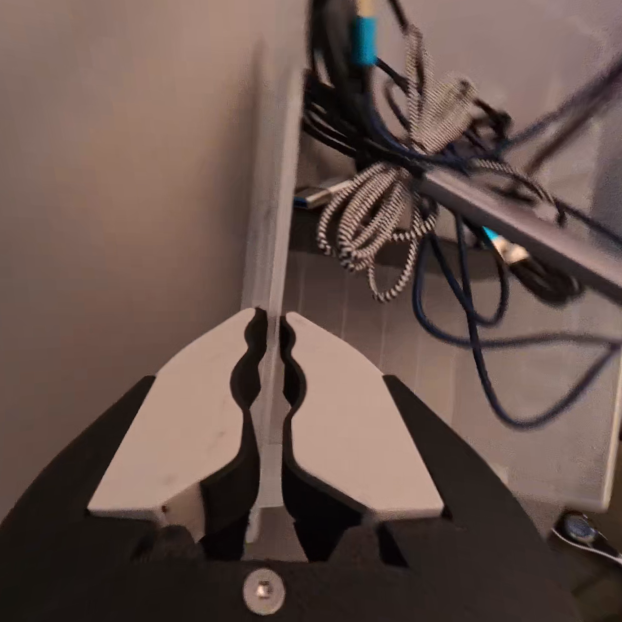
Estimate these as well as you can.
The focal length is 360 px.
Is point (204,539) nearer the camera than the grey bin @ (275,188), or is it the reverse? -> the grey bin @ (275,188)
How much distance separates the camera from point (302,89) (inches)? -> 5.8 inches
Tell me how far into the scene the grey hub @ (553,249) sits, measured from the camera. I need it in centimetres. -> 16.2 centimetres
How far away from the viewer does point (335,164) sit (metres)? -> 0.250 metres
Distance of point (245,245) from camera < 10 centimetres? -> nope
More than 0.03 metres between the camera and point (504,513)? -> yep
